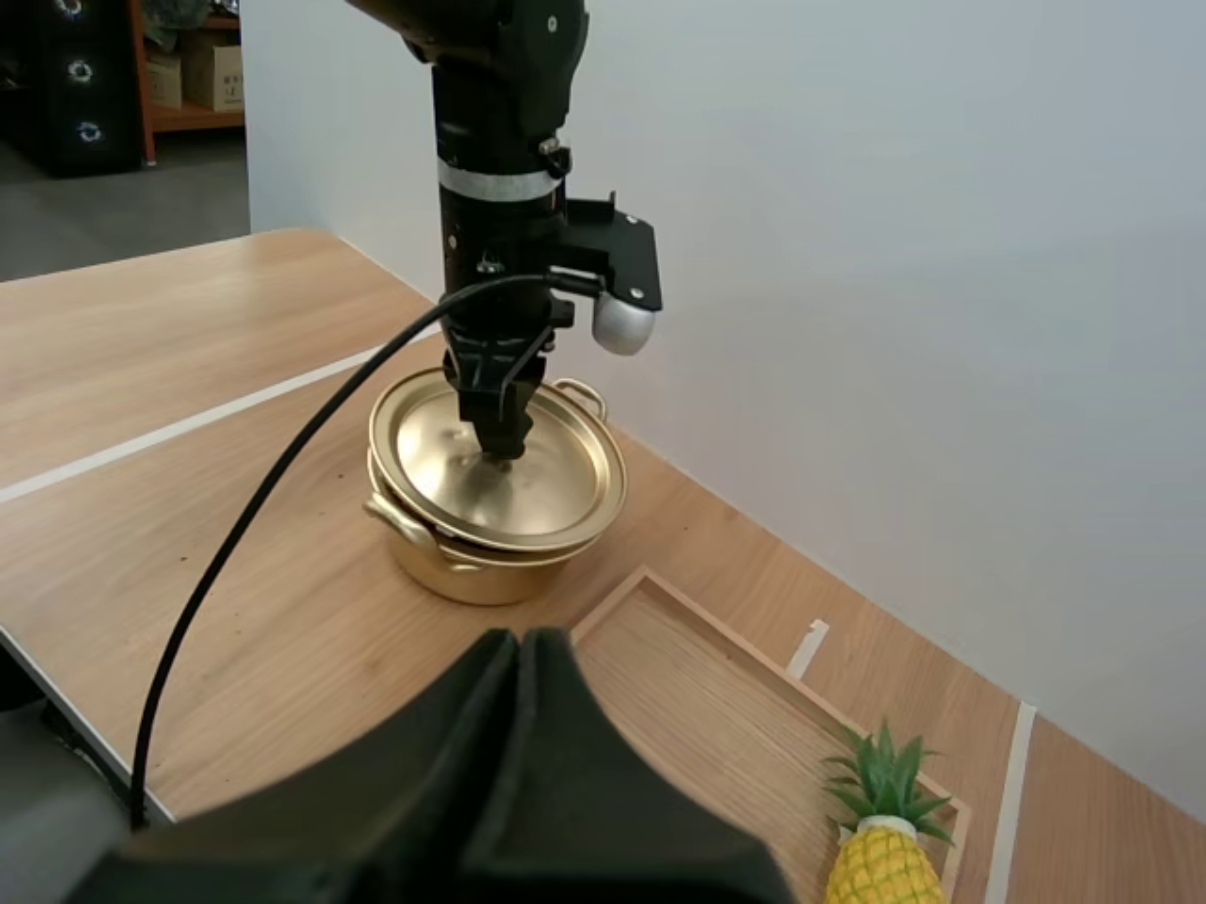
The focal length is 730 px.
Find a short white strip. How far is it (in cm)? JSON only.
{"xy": [1014, 776], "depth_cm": 50.8}
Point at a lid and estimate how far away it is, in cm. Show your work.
Location: (554, 498)
Opposite edges: (372, 445), (624, 481)
Apparent span = √((624 − 372)² + (481 − 445)²) = 255 px
True span ≈ 16.8 cm
Distance from the camera = focal length × true span / apparent span = 730 × 16.8 / 255 = 48.1 cm
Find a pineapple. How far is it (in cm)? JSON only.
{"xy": [880, 867], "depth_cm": 35.9}
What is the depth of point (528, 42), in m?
0.282
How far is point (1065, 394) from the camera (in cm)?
46.3
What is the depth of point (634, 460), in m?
0.657
